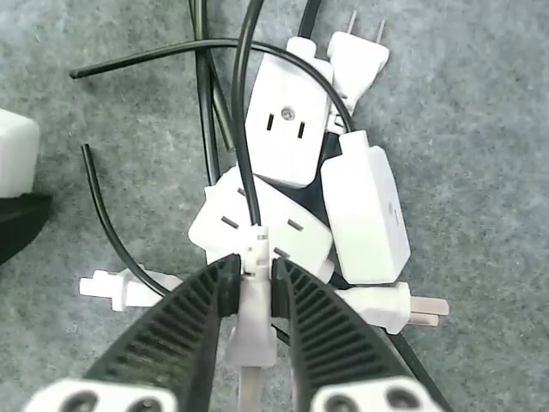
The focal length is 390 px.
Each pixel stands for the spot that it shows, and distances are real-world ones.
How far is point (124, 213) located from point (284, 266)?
8.3cm

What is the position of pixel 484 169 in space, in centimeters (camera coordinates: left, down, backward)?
(-8.8, -1.6, -17.0)

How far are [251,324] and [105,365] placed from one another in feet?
0.163

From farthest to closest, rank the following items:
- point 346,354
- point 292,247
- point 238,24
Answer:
point 238,24, point 292,247, point 346,354

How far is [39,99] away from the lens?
16.4 cm

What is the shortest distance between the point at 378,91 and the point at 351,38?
2.6cm

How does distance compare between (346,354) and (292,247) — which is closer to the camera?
(346,354)

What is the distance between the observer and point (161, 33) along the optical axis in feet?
0.535

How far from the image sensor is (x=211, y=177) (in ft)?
0.531

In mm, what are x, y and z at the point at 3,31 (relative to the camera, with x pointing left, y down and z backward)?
(118, -74, -161)

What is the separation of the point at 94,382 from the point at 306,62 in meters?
0.120

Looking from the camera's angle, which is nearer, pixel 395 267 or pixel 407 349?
pixel 395 267

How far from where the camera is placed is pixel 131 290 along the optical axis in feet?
0.520

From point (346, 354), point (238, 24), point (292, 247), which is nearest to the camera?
point (346, 354)

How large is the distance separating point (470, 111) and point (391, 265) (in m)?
0.079

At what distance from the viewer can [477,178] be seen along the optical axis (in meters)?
0.170

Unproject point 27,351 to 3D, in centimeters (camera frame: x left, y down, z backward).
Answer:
(11.3, 6.4, -17.0)

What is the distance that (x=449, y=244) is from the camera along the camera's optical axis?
172 mm

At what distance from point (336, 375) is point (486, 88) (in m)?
0.144

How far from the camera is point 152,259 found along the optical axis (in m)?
0.169

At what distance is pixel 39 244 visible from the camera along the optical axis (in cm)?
16.8

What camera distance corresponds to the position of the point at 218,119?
162 mm
